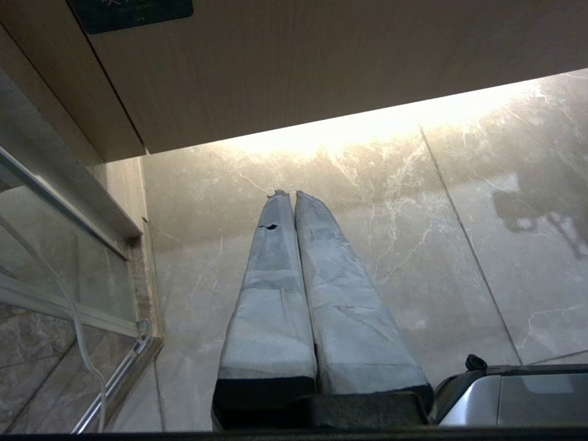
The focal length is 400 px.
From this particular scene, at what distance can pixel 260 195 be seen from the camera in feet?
2.47

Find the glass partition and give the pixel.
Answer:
[16, 248]

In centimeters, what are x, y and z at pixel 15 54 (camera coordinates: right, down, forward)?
(-23.9, -14.3, 31.7)

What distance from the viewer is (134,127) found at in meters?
0.48

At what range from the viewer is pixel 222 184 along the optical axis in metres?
0.76

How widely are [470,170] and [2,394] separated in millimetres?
901

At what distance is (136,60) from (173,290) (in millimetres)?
410

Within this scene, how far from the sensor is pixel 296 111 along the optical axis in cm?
53.7

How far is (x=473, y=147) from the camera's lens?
82.2 cm

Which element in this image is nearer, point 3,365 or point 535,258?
point 3,365

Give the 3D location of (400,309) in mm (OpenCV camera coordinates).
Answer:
(181, 153, 691)

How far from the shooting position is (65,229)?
1.406ft

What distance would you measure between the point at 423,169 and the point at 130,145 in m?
0.55

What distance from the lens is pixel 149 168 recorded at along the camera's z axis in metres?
0.76

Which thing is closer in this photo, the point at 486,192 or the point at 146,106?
the point at 146,106

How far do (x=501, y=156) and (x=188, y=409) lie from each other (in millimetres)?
745

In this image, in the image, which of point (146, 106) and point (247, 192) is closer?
point (146, 106)

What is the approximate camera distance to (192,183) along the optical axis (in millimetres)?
755
